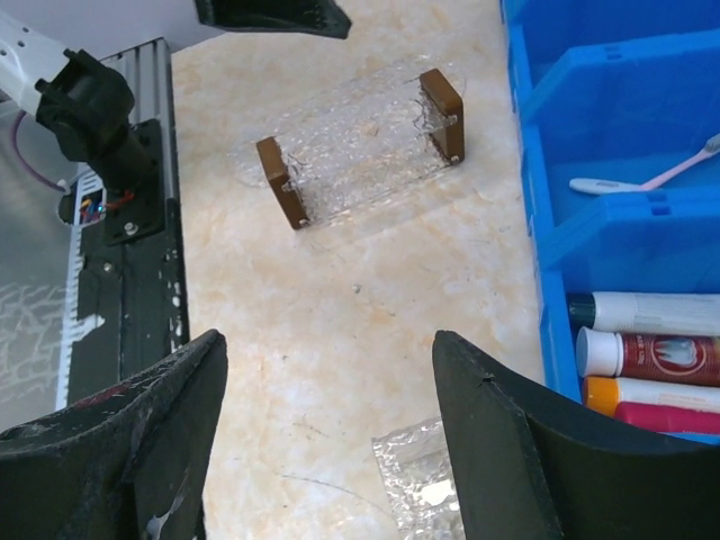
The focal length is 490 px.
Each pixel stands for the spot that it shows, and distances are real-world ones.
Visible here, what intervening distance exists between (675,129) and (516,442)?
0.451 meters

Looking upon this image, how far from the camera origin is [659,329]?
34.9 centimetres

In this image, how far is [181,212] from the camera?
1.800ft

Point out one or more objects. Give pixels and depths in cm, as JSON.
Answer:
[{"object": "toothpaste tubes", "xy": [698, 343], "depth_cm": 33.0}]

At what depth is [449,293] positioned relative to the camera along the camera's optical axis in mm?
427

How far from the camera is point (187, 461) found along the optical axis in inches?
4.23

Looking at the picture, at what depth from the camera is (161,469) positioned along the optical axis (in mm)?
92

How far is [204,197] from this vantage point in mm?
554

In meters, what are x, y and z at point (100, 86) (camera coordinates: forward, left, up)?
(0.478, 0.261, 0.185)

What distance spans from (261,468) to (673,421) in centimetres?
28.6

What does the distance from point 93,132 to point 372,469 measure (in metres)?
0.415

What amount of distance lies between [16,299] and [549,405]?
0.596m

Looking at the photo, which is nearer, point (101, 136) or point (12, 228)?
point (101, 136)

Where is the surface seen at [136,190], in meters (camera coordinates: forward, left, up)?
(0.566, 0.265, 0.094)

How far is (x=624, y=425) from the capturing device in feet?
0.256

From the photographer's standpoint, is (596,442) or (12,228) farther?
(12,228)

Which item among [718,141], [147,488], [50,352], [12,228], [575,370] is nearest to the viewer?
[147,488]

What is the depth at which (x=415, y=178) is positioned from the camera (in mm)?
499
